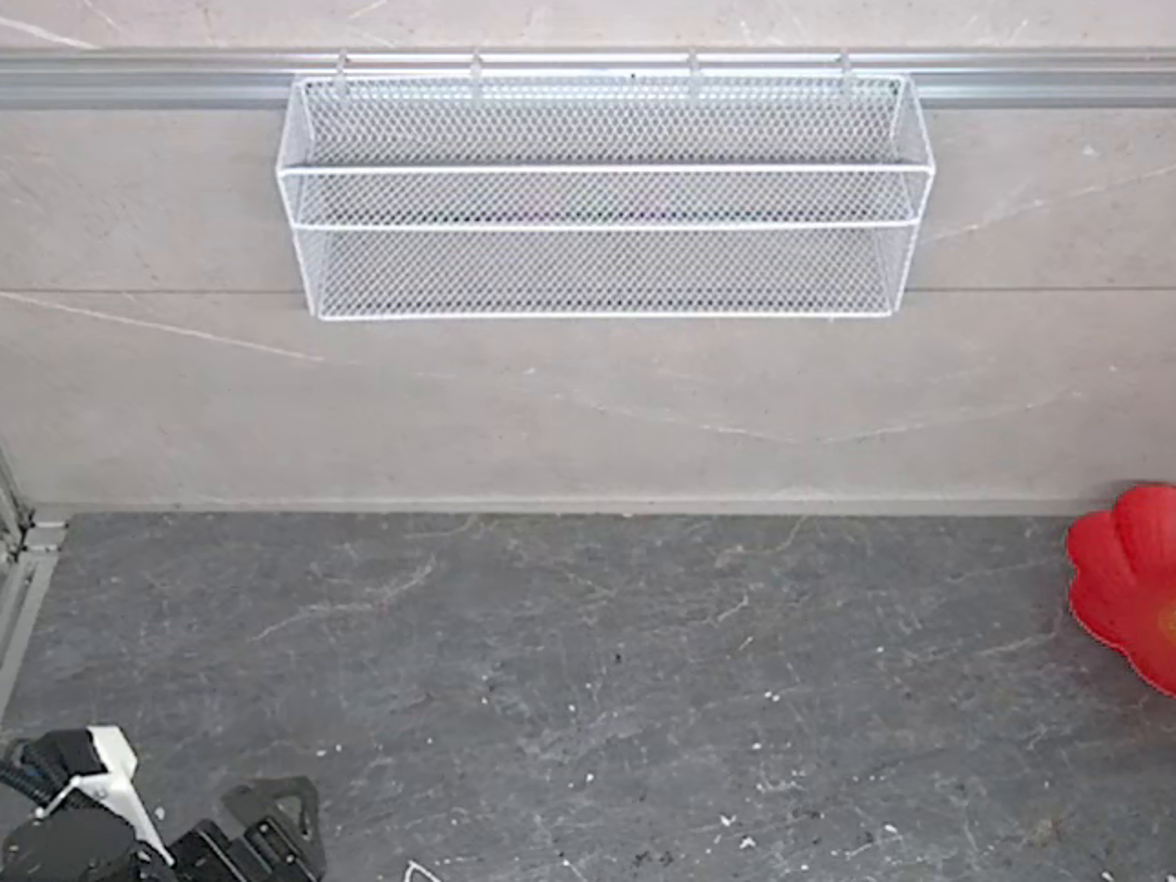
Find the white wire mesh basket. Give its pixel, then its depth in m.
(685, 212), 0.957 m
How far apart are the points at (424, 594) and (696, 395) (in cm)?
29.8
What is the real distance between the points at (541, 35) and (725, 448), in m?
0.41
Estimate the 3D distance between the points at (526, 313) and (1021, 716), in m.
0.53
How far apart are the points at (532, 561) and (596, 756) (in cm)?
22.3
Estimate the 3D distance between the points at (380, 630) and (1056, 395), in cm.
62.6
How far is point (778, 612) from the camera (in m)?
1.16
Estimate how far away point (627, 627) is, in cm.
115.0
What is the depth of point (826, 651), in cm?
113.1
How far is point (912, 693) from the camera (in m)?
1.11
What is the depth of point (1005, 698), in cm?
110.3
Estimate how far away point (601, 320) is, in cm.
110.4
